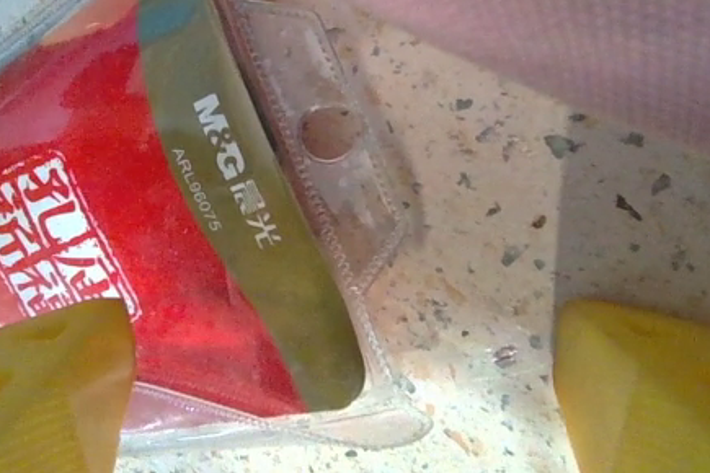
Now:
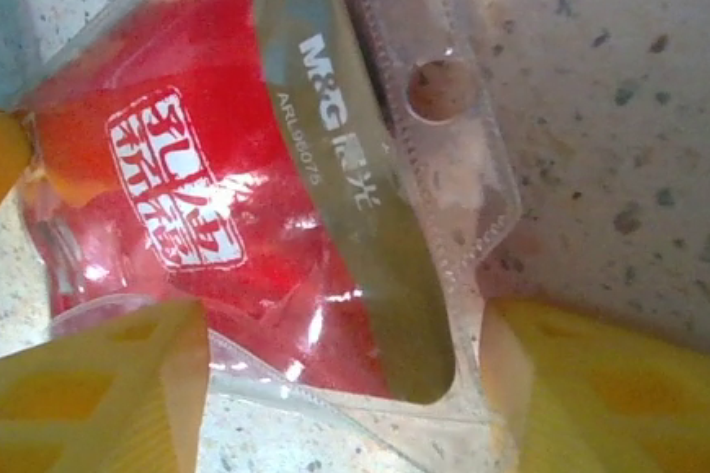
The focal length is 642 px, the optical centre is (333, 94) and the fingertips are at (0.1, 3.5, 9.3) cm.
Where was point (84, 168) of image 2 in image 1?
out of view
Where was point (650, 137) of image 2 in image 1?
[527, 294]
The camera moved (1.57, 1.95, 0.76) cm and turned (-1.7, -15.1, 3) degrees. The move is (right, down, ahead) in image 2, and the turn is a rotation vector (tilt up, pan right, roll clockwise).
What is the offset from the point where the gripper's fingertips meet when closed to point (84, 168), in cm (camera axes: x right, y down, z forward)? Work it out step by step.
In image 1: out of view, so can't triangulate
Depth ≈ 15.3 cm
Right of the camera = (x - centre x) · depth / focal length = (84 - 333) · 15.3 / 642 = -5.9 cm
Down from the camera = (y - centre y) · depth / focal length = (168 - 94) · 15.3 / 642 = 1.8 cm
From the fingertips = (right, down, depth) - fingertips = (-5.9, 1.8, 15.3) - (0.1, 3.5, 9.3) = (-6.0, -1.7, 6.0) cm
Is that point where the fingertips would close? no
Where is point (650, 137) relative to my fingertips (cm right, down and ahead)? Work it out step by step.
In image 1: (527, 294)
Lens distortion: small
With the camera's turn undone = (527, 294) rotated by (1.7, 15.1, -3) degrees = (741, 281)
Disparity in y = 281 - 137 = 144 px
Pixels from centre = 281 - 94 = 187 px
Depth = (focal length · move down - pixels from centre · move ahead) / disparity = (642 · 1.95 - 187 · 0.76) / 144 = (1251.9 - 142.12) / 144 = 1109.78 / 144 = 7.7 cm
Right of the camera = (x - centre x) · depth / focal length = (650 - 333) · 7.7 / 642 = 3.8 cm
Down from the camera = (y - centre y) · depth / focal length = (137 - 94) · 7.7 / 642 = 0.5 cm
From the fingertips = (right, down, depth) - fingertips = (3.8, 0.5, 7.7) - (0.1, 3.5, 9.3) = (3.7, -3.0, -1.6) cm
Is that point where the fingertips would close? no
